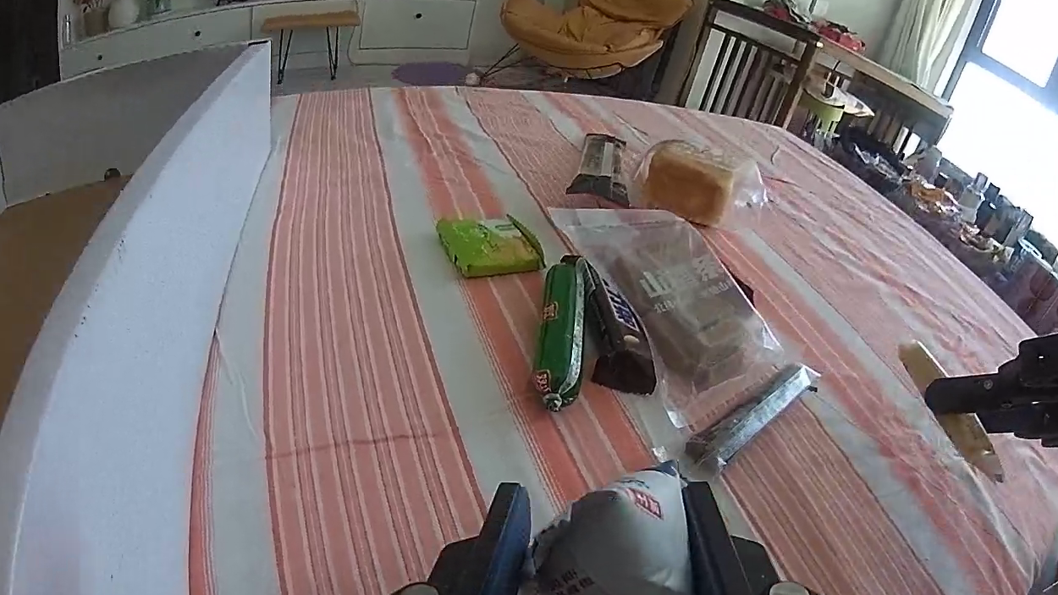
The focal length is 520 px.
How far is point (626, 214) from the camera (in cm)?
31.8
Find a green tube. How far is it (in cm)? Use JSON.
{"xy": [559, 360], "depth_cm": 23.2}
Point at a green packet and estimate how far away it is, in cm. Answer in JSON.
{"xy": [498, 246], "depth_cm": 30.2}
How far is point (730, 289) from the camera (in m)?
0.292
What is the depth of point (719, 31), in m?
2.075
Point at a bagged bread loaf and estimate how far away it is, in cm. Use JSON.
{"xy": [704, 185], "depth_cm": 39.0}
